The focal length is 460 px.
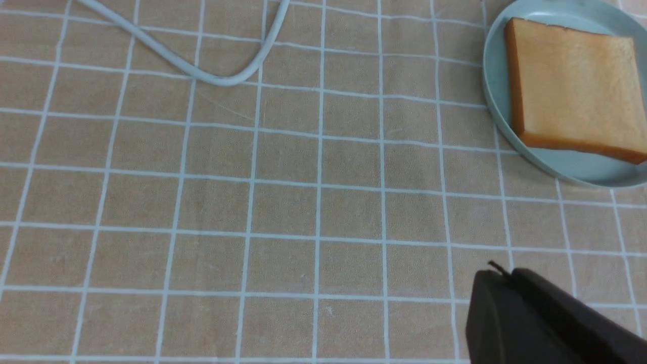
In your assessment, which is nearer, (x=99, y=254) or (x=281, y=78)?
(x=99, y=254)

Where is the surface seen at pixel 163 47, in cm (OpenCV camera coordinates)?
(-12.3, -10.6, 34.6)

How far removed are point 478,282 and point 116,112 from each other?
29.5 cm

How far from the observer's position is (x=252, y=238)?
0.312m

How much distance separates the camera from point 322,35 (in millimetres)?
378

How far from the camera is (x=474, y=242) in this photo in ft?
1.097

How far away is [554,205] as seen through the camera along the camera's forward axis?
0.354 metres

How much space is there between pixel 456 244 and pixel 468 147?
0.081 meters

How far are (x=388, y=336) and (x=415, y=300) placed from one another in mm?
32

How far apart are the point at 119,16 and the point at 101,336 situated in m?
0.233

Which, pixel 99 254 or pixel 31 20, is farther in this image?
pixel 31 20

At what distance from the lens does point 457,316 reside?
1.031 ft

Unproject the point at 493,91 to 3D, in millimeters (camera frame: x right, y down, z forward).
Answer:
(138, -80, 379)

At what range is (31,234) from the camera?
0.951 ft

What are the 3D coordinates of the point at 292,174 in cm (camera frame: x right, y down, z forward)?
(-2.5, -1.0, 33.2)

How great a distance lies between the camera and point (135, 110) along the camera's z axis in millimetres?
330

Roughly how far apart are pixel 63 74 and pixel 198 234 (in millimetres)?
156

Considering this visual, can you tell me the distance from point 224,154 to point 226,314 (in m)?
0.112

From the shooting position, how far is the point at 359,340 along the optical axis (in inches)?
11.80

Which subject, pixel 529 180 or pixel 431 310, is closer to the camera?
pixel 431 310

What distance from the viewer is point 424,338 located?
307 mm
